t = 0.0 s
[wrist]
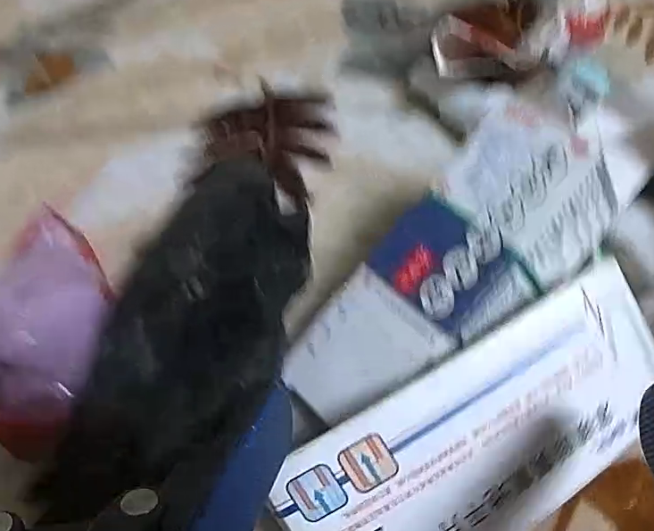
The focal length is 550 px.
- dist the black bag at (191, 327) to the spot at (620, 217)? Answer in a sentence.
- The 3D distance between the black bag at (191, 327) and the spot at (620, 217) comes to 5.3 inches.
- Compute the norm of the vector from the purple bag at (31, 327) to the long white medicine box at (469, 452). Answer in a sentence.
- As the crow flies, the purple bag at (31, 327) to the long white medicine box at (469, 452) is 4.6 inches.
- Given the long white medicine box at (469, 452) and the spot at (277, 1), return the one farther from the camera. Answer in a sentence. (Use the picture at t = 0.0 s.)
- Between the long white medicine box at (469, 452) and the spot at (277, 1), the one lying at greater depth is the spot at (277, 1).
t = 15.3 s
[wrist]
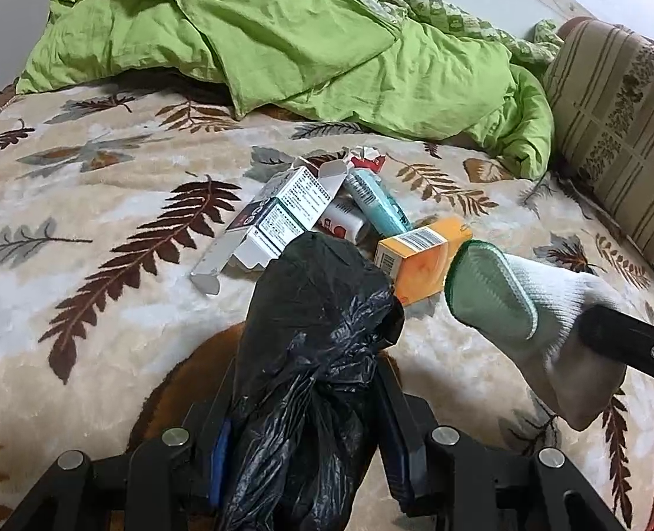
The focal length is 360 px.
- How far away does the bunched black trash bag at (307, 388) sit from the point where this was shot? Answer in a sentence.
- From the lens, the bunched black trash bag at (307, 388) is about 3.4 inches away.
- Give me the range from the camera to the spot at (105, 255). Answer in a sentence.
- Relative to the camera, the spot at (105, 255) sits at a depth of 8.6 inches.
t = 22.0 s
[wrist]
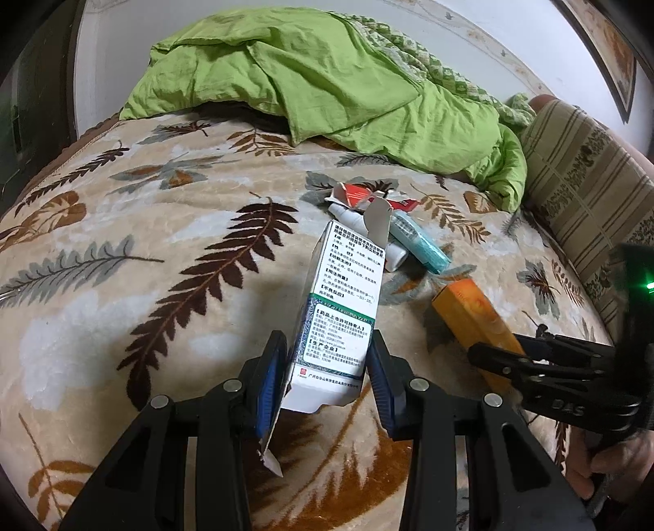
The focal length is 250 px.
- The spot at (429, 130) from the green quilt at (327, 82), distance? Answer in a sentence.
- A straight line from the spot at (429, 130) to the green quilt at (327, 82) would be 10.8 inches long.
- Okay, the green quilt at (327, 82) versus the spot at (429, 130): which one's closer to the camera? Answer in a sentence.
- Of the two, the green quilt at (327, 82) and the spot at (429, 130), the one nearest the camera is the green quilt at (327, 82).
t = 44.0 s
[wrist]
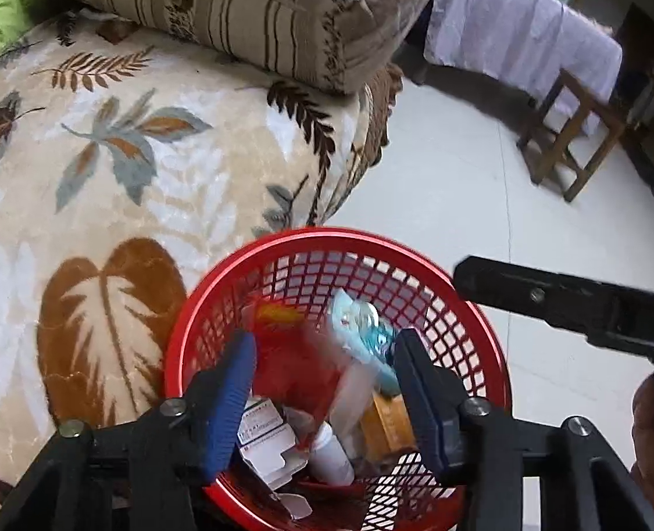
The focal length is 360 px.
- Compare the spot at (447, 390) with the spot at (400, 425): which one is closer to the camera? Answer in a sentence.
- Between the spot at (447, 390) and the spot at (400, 425), the lens is nearest to the spot at (447, 390).
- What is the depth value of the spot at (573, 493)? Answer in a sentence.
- Judging by eye, the spot at (573, 493) is 1.8 inches from the camera.
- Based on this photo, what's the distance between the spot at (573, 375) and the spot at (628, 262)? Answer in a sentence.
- A straight line from the spot at (573, 375) to the spot at (628, 262) would be 35.1 inches long.
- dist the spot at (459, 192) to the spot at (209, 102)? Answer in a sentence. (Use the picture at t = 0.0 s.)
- The distance separating the spot at (459, 192) and the spot at (209, 102) is roughly 5.3 inches.
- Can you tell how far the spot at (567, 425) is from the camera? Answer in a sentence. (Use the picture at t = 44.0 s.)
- The estimated depth of the spot at (567, 425) from the camera is 2.5 inches.
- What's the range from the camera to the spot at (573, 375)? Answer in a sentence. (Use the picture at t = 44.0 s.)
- From the lens, the spot at (573, 375) is about 29.8 inches away.
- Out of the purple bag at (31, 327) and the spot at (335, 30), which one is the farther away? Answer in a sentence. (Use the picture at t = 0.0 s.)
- Between the purple bag at (31, 327) and the spot at (335, 30), the more distant from the lens is the spot at (335, 30).
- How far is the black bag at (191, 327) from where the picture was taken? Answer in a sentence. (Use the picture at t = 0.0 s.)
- The camera sees the black bag at (191, 327) at a depth of 5.3 inches.
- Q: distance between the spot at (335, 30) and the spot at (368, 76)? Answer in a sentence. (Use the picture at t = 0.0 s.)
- Measured point to point, the spot at (335, 30) and the spot at (368, 76) are 1.7 inches apart.
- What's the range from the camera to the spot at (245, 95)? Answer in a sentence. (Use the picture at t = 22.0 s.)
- The spot at (245, 95) appears at a camera distance of 13.8 inches.
